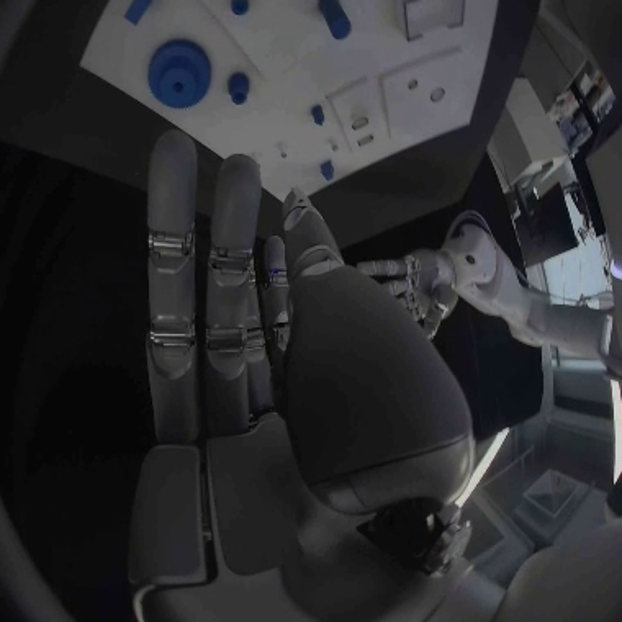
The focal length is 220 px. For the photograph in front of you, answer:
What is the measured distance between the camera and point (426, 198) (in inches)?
21.51

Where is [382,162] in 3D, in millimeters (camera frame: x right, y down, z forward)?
(134, -222, 361)

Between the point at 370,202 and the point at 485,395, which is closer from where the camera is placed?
the point at 370,202

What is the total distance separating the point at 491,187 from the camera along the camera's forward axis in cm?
105.4

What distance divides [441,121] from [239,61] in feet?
1.024

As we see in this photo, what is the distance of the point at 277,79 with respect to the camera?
177 millimetres

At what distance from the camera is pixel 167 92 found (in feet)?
0.443

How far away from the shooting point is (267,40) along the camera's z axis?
5.02 inches

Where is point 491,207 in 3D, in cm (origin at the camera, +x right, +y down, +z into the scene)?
(116.5, -50.8, 105.0)

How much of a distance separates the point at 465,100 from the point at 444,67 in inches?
3.50

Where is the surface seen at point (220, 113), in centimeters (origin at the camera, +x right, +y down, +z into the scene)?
(-10.6, -17.6, 19.6)

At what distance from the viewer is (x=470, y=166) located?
41.0cm

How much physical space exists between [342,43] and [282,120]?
0.108 metres

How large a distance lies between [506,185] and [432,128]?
152.2cm

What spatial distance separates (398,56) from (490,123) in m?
0.273

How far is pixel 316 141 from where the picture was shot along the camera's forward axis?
0.917ft

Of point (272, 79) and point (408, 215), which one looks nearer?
point (272, 79)

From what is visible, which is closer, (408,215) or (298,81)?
(298,81)

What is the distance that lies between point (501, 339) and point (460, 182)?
95.7cm

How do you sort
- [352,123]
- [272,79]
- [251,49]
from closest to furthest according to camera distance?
[251,49]
[272,79]
[352,123]

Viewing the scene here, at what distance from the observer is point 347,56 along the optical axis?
0.165 meters

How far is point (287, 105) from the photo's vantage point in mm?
212

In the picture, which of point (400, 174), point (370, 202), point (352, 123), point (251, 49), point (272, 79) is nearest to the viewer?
point (251, 49)
